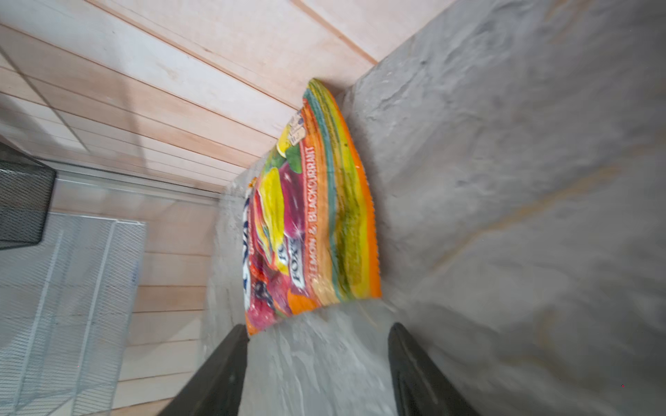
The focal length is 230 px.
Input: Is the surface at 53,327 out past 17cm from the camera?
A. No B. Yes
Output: B
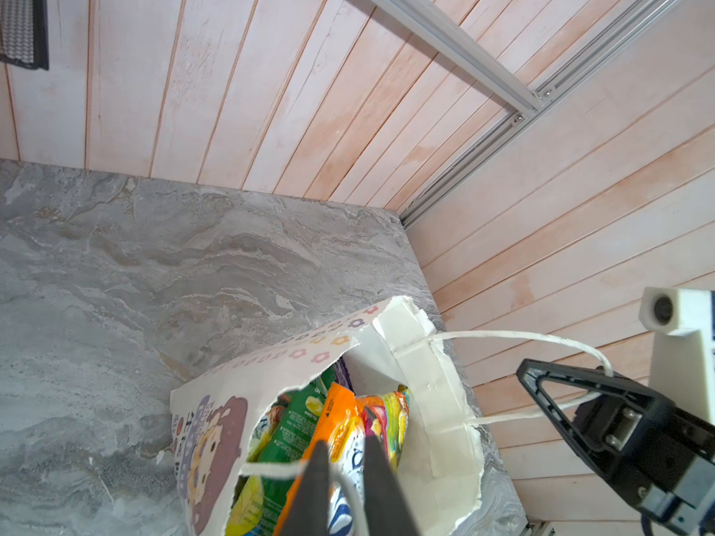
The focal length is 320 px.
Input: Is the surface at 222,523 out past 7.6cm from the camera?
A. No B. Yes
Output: B
